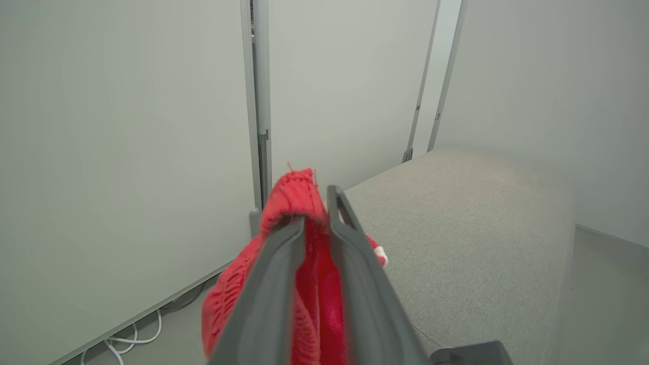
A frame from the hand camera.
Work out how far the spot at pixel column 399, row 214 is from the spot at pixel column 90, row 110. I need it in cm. approx. 68.6 cm
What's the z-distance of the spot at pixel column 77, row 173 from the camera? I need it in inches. approx. 18.3 in
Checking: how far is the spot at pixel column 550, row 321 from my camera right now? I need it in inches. approx. 15.3 in
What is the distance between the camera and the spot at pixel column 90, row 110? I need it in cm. approx. 45.0 cm
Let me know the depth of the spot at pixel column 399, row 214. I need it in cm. approx. 61.4 cm
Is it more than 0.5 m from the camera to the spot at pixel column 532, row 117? yes
